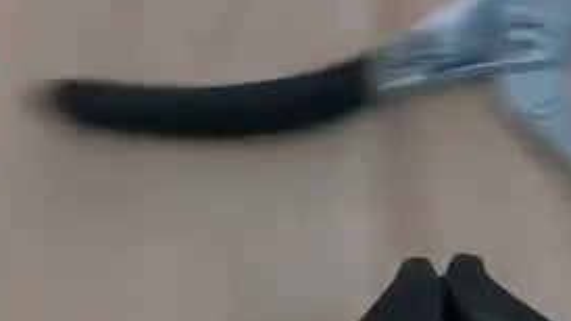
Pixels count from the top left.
In this picture, how far from the camera is point (x=61, y=107)? Answer in a sentence.
Point (x=61, y=107) sits about 6.5 inches away.
How far are point (x=536, y=105) and point (x=61, y=107) from each other? Tell me briefly.
About 4.5 inches apart.
How far is point (x=76, y=59) from where the picture was taken? Tell me briefly.
About 6.6 inches.
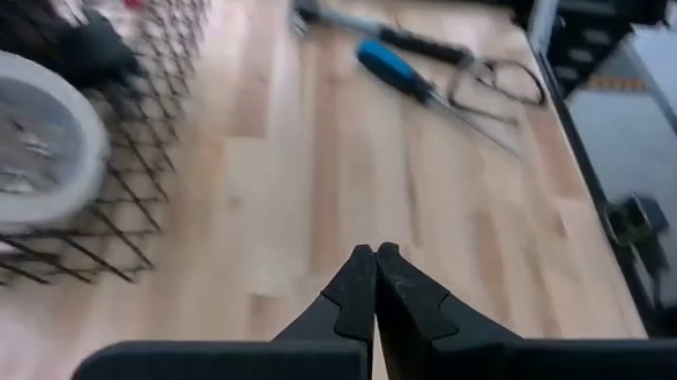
In this picture, how far from the camera is point (x=24, y=221)? Answer in a sentence.
Point (x=24, y=221) sits about 9.6 inches away.
How far are point (x=73, y=314) and point (x=24, y=221) from each other? Tell me briefly.
About 4.6 inches apart.
How far is point (x=250, y=61) from where the picture was taken? Tell me briefly.
About 20.0 inches.
